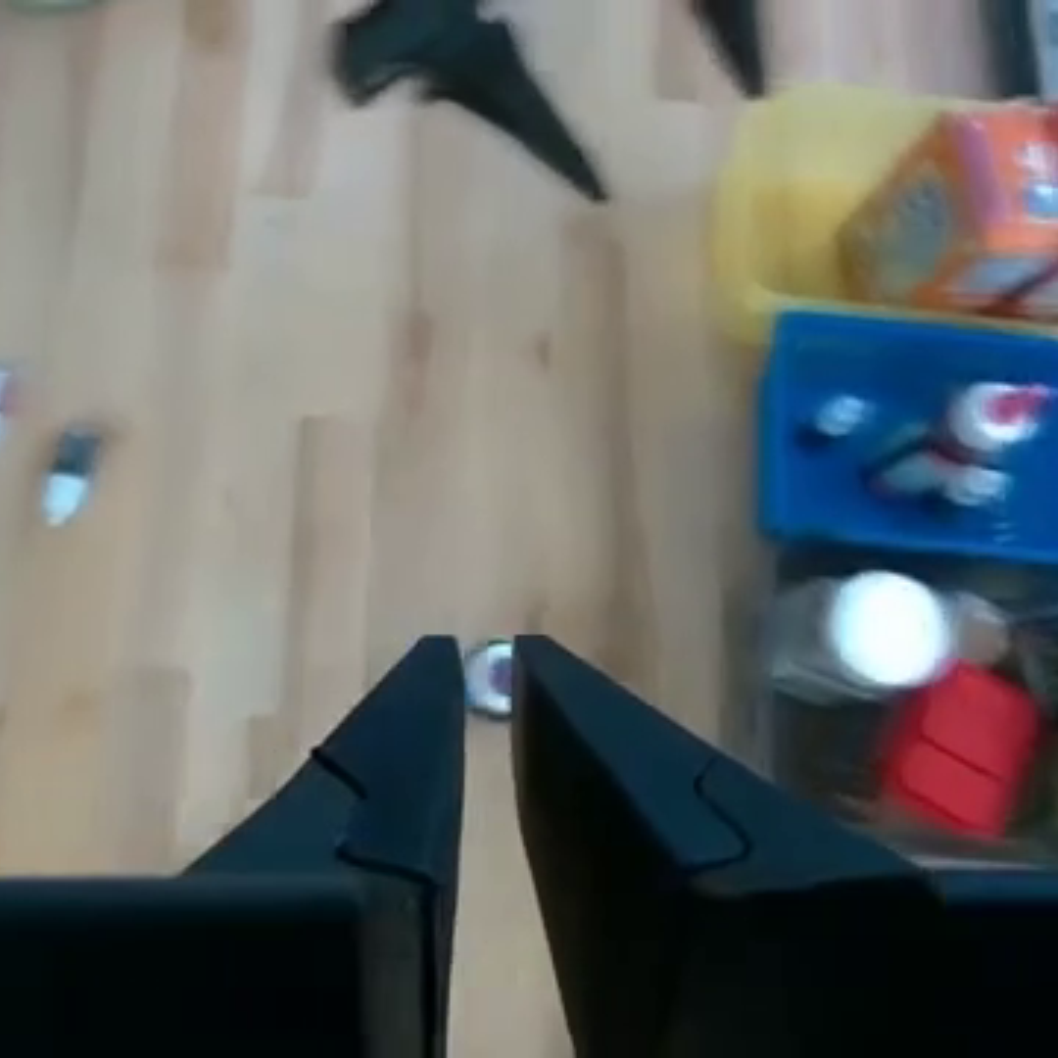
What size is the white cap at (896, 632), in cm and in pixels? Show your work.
Actual span ≈ 5.2 cm
Endpoints: (826, 615), (954, 647)
Span in the image = √((954 − 826)² + (647 − 615)²) = 132 px
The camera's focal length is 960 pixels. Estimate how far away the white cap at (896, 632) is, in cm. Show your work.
Distance = focal length × actual span / span in the image = 960 × 5.2 / 132 = 37.8 cm
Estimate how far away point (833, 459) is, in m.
0.508
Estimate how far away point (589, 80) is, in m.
0.562
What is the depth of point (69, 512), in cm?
47.6
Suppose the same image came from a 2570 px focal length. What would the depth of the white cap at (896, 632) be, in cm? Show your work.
Distance = focal length × actual span / span in the image = 2570 × 5.2 / 132 = 101.2 cm
